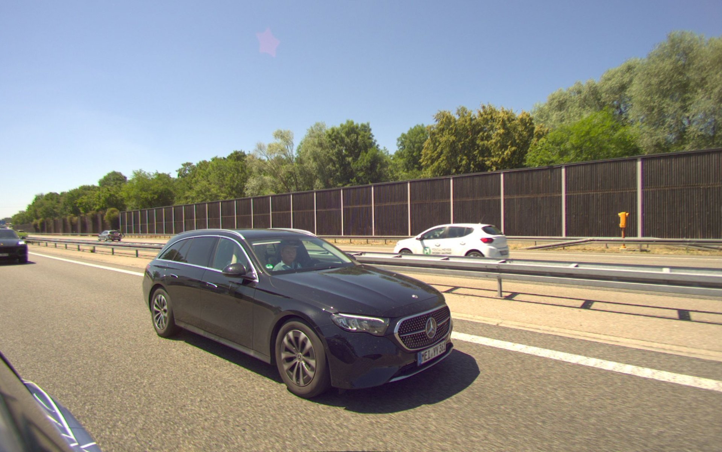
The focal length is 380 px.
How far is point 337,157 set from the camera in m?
54.5

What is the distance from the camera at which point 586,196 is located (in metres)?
23.7

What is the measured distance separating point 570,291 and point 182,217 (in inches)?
2481

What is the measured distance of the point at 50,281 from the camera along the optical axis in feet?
36.0

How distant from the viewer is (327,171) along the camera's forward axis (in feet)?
181

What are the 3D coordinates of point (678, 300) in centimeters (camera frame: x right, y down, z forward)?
(568, 129, 660)

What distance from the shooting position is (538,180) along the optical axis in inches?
1007

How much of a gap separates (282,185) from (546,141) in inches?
1728

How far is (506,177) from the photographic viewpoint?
88.3 ft

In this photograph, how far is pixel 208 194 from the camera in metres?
63.5

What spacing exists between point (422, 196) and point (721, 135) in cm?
2248

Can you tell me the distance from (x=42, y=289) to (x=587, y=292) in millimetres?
12808

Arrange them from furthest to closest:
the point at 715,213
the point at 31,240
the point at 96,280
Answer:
the point at 31,240 → the point at 715,213 → the point at 96,280

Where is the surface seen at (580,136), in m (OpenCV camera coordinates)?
(14.62, -5.57, 24.36)

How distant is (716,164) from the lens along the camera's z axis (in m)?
19.8

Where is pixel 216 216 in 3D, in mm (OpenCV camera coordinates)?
(-20059, -1232, 54216)

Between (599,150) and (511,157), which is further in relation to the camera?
(511,157)

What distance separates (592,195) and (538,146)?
210 inches

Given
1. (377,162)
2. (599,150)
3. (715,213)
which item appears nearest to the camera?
(715,213)

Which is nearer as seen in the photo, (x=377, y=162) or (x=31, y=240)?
(x=31, y=240)

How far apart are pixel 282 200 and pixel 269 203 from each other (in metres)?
2.41

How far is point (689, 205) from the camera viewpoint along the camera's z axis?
20548 millimetres

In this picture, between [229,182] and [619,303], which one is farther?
[229,182]
